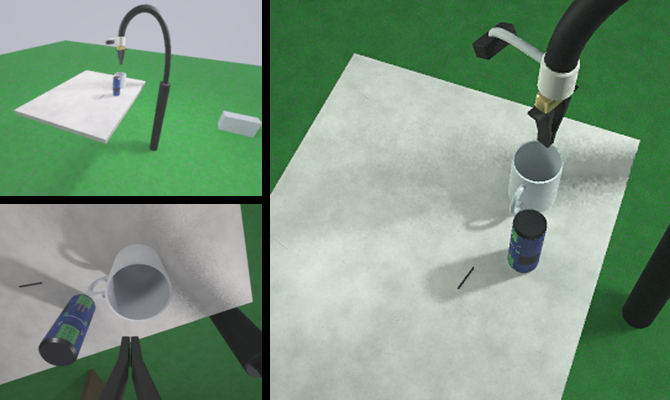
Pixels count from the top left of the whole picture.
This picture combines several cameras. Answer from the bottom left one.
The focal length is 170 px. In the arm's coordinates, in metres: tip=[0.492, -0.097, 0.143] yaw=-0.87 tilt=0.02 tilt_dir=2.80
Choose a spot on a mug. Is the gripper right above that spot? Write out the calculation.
Mug: at (136, 284)
Spot straight below the gripper: (132, 275)
Offset right in the picture: about 0.007 m
Offset up in the picture: about -0.019 m
Picture right, in the arm's axes = (cos(yaw), sin(yaw)) = (cos(-0.87), sin(-0.87)) = (0.645, -0.764)
Picture up, in the arm's axes = (-sin(yaw), cos(yaw)) = (0.764, 0.645)
Move = offset right * picture right + offset up * picture up = 0.007 * (0.645, -0.764) + (-0.019) * (0.764, 0.645) = (-0.010, -0.018) m
Goal = tip + move = (0.492, -0.097) + (-0.010, -0.018) = (0.482, -0.115) m
Distance to move = sqrt((-0.010)^2 + (-0.018)^2) = 0.021 m
Lined up (within 0.02 m)? 0.021 >= 0.02, so no
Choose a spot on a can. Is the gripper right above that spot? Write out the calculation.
Can: at (68, 332)
Spot straight below the gripper: (132, 275)
Offset right in the picture: about -0.086 m
Offset up in the picture: about -0.044 m
Picture right, in the arm's axes = (cos(yaw), sin(yaw)) = (cos(-0.87), sin(-0.87)) = (0.645, -0.764)
Picture up, in the arm's axes = (-sin(yaw), cos(yaw)) = (0.764, 0.645)
Move = offset right * picture right + offset up * picture up = -0.086 * (0.645, -0.764) + (-0.044) * (0.764, 0.645) = (-0.089, 0.037) m
Goal = tip + move = (0.492, -0.097) + (-0.089, 0.037) = (0.403, -0.060) m
Distance to move = sqrt((-0.089)^2 + 0.037^2) = 0.096 m
Lined up (within 0.02 m)? 0.096 >= 0.02, so no
